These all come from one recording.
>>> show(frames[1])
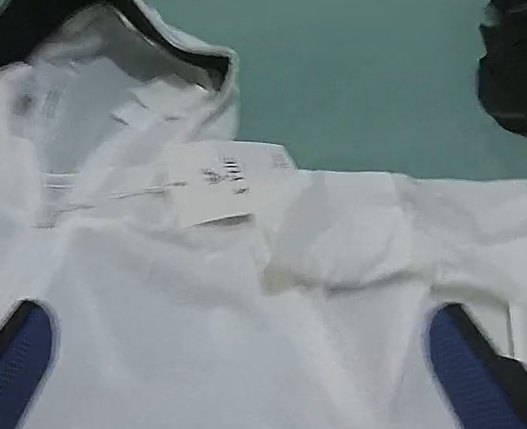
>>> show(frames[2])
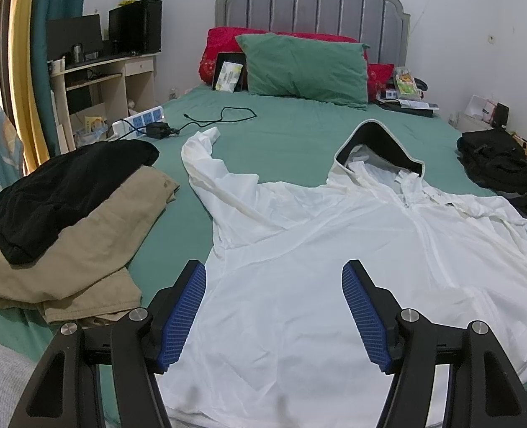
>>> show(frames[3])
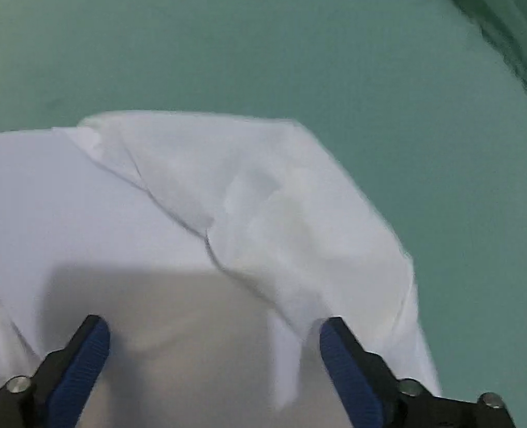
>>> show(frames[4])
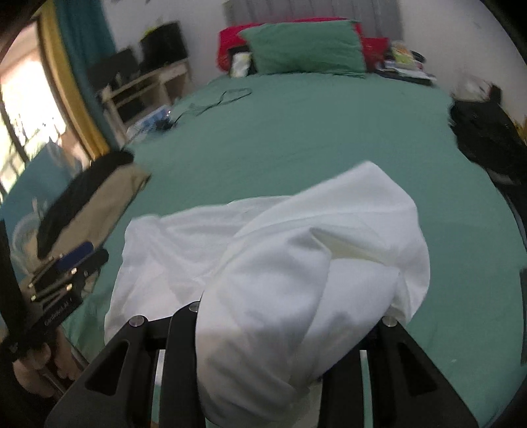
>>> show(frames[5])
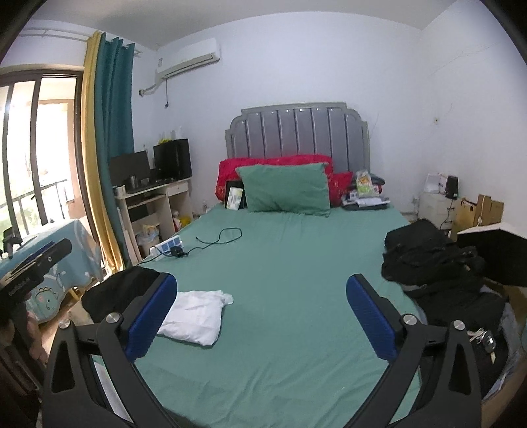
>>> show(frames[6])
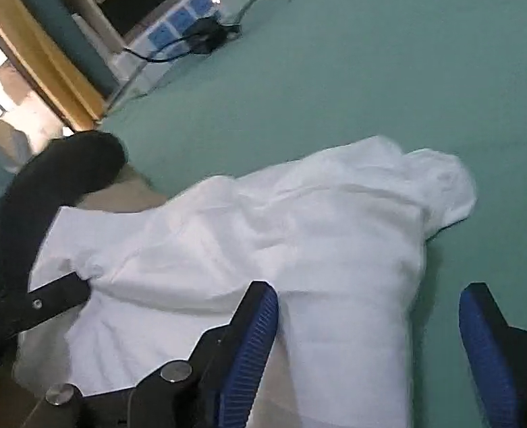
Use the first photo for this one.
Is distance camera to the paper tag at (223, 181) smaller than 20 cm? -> no
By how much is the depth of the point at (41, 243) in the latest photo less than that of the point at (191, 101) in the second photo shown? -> 75.1 cm
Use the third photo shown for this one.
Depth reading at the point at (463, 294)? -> about 16.2 cm
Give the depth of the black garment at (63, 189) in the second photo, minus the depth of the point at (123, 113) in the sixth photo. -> -27.5 cm
